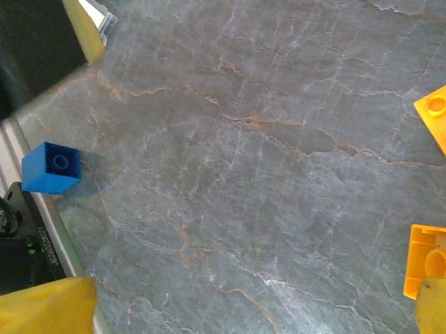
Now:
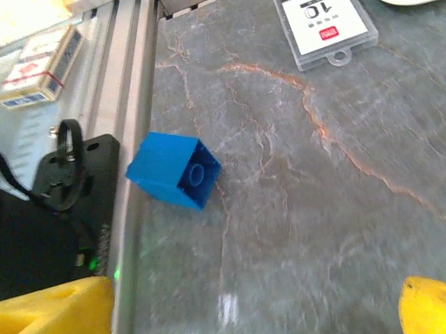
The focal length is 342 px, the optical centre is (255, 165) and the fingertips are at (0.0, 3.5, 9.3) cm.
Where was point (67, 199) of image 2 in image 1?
[11, 230]
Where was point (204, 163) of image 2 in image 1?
[63, 153]
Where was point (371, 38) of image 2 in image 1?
[110, 18]
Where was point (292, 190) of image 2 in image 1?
[114, 132]
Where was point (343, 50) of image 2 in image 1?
[101, 37]
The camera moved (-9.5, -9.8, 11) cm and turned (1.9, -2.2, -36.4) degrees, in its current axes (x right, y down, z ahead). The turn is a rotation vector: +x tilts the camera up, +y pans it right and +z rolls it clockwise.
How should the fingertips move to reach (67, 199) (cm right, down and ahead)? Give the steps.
Same point in image 1: (11, 230)
Lens distortion: small
Corrected for the turn = (11, 230) rotated by (-1.9, 2.2, 36.4) degrees = (35, 89)
Disparity in y = 89 − 199 = -110 px
Pixels from centre = 89 − 165 = -76 px
Depth = (focal length × move down − pixels from centre × move ahead) ÷ disparity = (342 × (-9.8) − (-76) × 11) ÷ (-110) = (-3351.6 − (-836)) ÷ (-110) = -2515.6 ÷ (-110) = 22.9 cm
Right of the camera ≈ -12.8 cm
Down from the camera ≈ 2.3 cm
Offset = (right, down, depth) − fingertips = (-12.8, 2.3, 22.9) − (0.0, 3.5, 9.3) = (-12.8, -1.2, 13.6) cm
If I closed now, would that point be between the fingertips? no
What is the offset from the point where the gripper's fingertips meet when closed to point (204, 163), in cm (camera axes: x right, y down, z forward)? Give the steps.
Same point in image 1: (63, 153)
Lens distortion: small
Corrected for the turn = (63, 153) rotated by (-1.9, 2.2, 36.4) degrees = (120, 59)
Disparity in y = 59 − 163 = -104 px
Pixels from centre = 59 − 165 = -106 px
Depth = (focal length × move down − pixels from centre × move ahead) ÷ disparity = (342 × (-9.8) − (-106) × 11) ÷ (-104) = (-3351.6 − (-1166)) ÷ (-104) = -2185.6 ÷ (-104) = 21.0 cm
Right of the camera = (x − centre x) × depth ÷ focal length = (204 − 255) × 21.0 ÷ 342 = -3.1 cm
Down from the camera = (y − centre y) × depth ÷ focal length = (163 − 165) × 21.0 ÷ 342 = -0.1 cm
Offset = (right, down, depth) − fingertips = (-3.1, -0.1, 21.0) − (0.0, 3.5, 9.3) = (-3.1, -3.6, 11.7) cm
If I closed now, would that point be between the fingertips? no
